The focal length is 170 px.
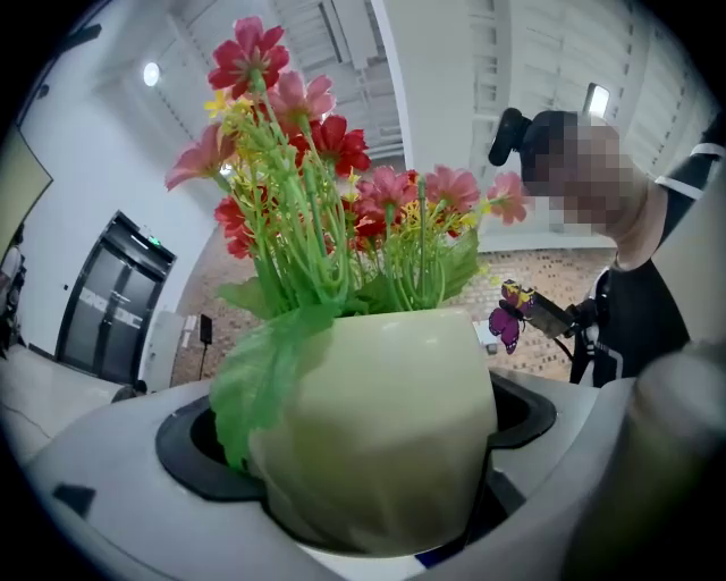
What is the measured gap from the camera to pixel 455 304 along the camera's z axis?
63.29 inches
